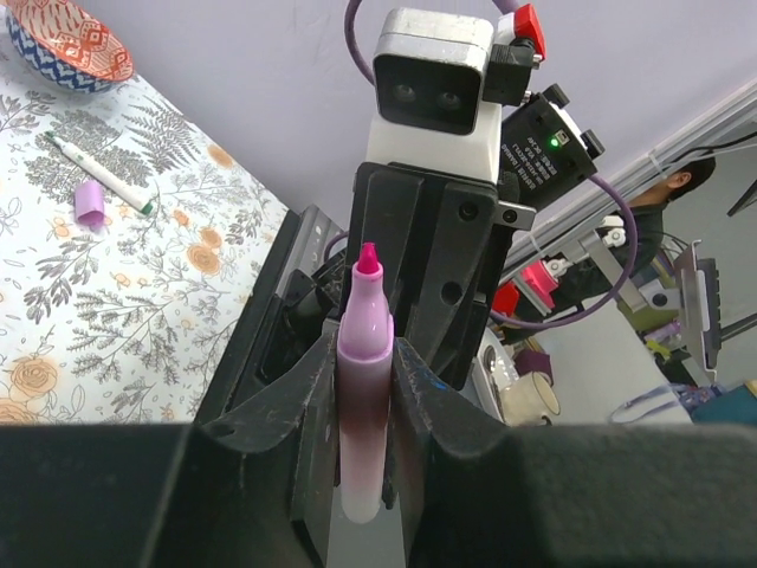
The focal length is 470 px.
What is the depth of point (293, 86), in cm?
67.0
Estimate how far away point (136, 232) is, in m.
0.45
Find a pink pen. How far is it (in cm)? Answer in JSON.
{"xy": [367, 330], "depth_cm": 11.2}
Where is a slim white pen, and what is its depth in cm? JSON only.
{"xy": [72, 153], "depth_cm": 43.9}
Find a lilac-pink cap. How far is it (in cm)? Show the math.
Pixel: (88, 195)
Opposite edges: (89, 180), (89, 226)
Span in the image = 226 − 180 = 46 px
Actual span ≈ 4.3 cm
Depth = focal length × actual span / span in the image = 470 × 4.3 / 46 = 43.9 cm
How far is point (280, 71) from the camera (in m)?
0.66
